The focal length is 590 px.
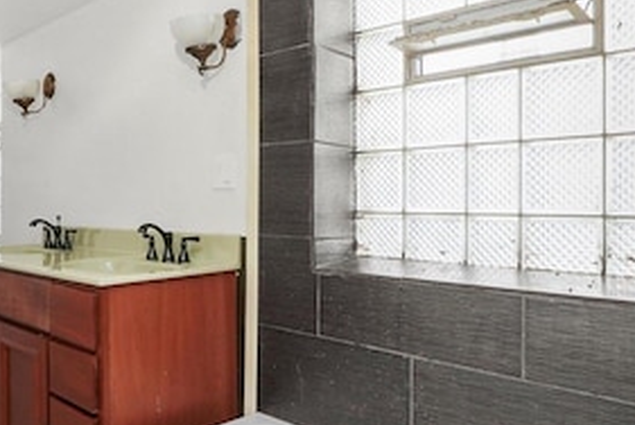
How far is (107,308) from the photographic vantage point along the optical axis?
182cm

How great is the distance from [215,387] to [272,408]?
222 mm

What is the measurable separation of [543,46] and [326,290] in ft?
3.17

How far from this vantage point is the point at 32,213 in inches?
131

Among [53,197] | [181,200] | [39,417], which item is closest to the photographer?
[39,417]

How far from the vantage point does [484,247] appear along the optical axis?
1.92 meters

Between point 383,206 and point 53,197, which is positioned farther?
point 53,197

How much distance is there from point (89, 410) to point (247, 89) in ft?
4.15

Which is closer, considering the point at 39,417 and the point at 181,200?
the point at 39,417

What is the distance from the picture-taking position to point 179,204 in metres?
2.47

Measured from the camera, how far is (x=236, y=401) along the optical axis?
7.31 feet

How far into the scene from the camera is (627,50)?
1650 mm

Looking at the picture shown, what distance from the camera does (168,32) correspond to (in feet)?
8.35

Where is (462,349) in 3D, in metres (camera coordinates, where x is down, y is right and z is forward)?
(0.37, 0.38, 1.67)

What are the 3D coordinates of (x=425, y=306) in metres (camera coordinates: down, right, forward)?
(0.27, 0.29, 1.74)

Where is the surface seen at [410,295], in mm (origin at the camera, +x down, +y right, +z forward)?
(241, 254, 1778)

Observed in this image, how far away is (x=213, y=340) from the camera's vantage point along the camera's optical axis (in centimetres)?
215

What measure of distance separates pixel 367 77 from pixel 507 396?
1.16m

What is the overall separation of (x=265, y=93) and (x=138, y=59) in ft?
2.78

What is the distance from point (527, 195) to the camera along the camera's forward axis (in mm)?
1830

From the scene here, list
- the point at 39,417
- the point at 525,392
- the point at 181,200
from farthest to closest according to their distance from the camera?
the point at 181,200 > the point at 39,417 > the point at 525,392

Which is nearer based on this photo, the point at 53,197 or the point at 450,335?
the point at 450,335

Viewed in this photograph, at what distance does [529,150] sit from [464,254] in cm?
37
